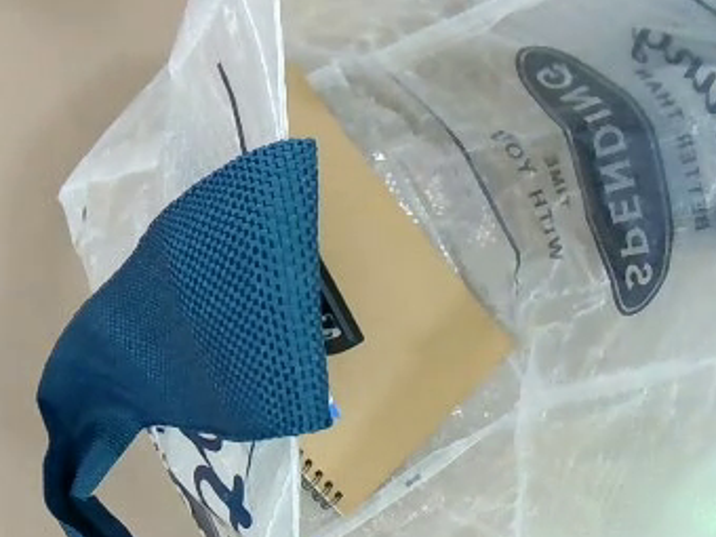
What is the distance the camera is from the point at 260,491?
119 mm

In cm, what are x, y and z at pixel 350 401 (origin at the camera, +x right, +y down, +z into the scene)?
(-0.3, 4.9, 28.0)

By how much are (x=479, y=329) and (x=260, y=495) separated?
19.9 centimetres

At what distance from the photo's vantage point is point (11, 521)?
345 mm

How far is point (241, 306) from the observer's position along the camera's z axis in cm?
10.7

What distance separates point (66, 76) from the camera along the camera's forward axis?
377 millimetres

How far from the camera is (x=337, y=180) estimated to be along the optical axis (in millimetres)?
290

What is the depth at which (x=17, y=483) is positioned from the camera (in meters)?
0.35

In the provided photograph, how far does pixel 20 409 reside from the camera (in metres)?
0.35

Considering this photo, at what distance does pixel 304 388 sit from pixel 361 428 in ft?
0.59

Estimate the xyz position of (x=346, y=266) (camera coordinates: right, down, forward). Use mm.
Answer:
(-4, -1, 284)

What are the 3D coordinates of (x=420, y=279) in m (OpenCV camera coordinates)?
(0.024, 0.004, 0.296)

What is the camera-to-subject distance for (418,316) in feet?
0.96

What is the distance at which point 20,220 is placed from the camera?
36.5 cm
